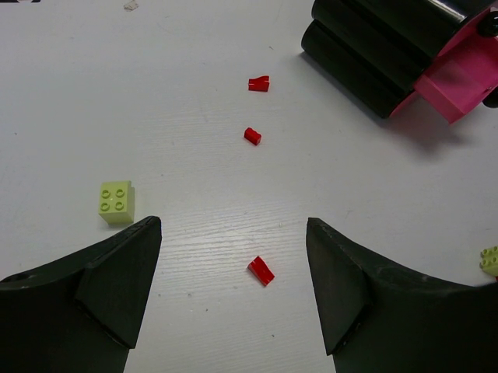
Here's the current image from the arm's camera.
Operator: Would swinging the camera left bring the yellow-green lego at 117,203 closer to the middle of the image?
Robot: yes
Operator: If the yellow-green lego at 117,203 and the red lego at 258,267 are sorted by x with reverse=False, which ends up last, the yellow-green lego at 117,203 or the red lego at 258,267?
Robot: the red lego
